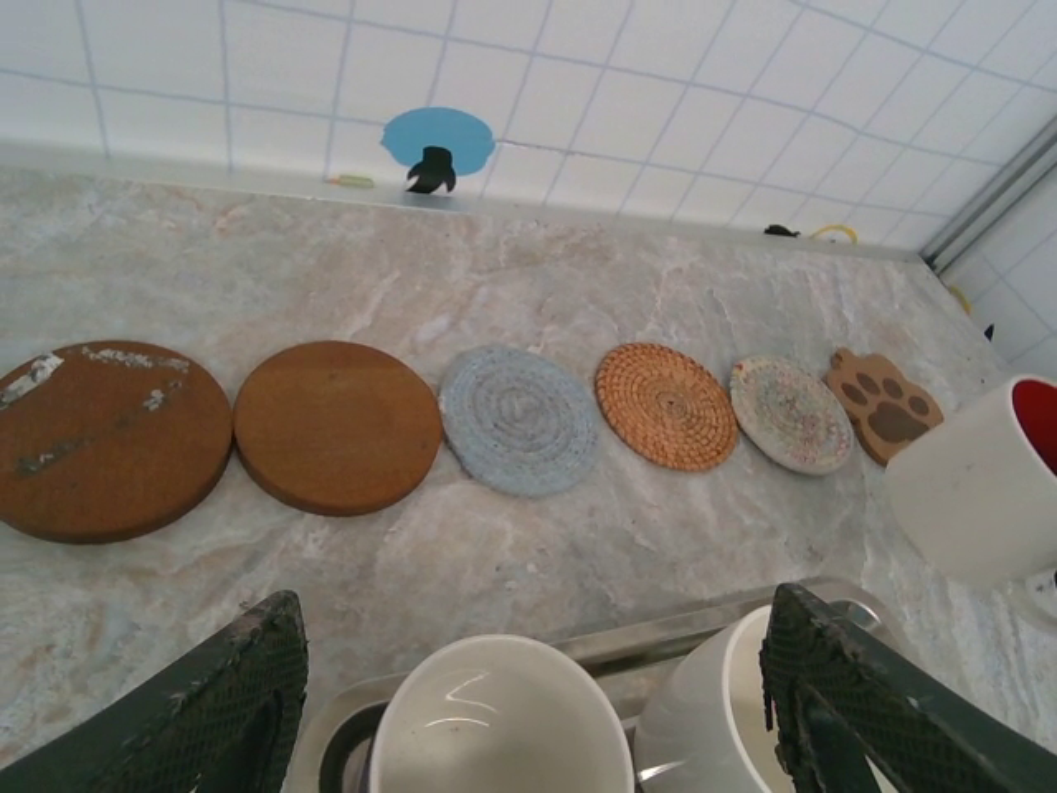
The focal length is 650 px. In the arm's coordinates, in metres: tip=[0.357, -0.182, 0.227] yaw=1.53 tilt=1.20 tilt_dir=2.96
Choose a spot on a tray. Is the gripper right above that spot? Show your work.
Tray: pixel (630, 660)
Where the gripper would land: (385, 779)
Offset right in the image ≈ 0.129 m
Offset up in the image ≈ 0.072 m
Image right, in the arm's axes = (cos(yaw), sin(yaw)) = (cos(1.53), sin(1.53)) = (0.041, 0.999)
Image up, in the arm's axes = (-sin(yaw), cos(yaw)) = (-0.999, 0.041)
Move = offset right × image right + offset up × image up = 0.129 × (0.041, 0.999) + 0.072 × (-0.999, 0.041) = (-0.067, 0.132) m
Target = tip + move = (0.357, -0.182) + (-0.067, 0.132) = (0.290, -0.050) m
Length of the move = √((-0.067)² + 0.132²) = 0.148 m
Lined up (within 0.02 m)? 0.148 ≥ 0.02, so no
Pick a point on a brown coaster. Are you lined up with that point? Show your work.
Brown coaster: pixel (116, 428)
Where the gripper would land: (385, 779)
Offset right in the image ≈ -0.136 m
Offset up in the image ≈ 0.150 m
Image right, in the arm's axes = (cos(yaw), sin(yaw)) = (cos(1.53), sin(1.53)) = (0.041, 0.999)
Image up, in the arm's axes = (-sin(yaw), cos(yaw)) = (-0.999, 0.041)
Move = offset right × image right + offset up × image up = -0.136 × (0.041, 0.999) + 0.150 × (-0.999, 0.041) = (-0.155, -0.130) m
Target = tip + move = (0.357, -0.182) + (-0.155, -0.130) = (0.202, -0.312) m
Length of the move = √((-0.155)² + (-0.130)²) = 0.202 m
Lined up (within 0.02 m)? 0.202 ≥ 0.02, so no
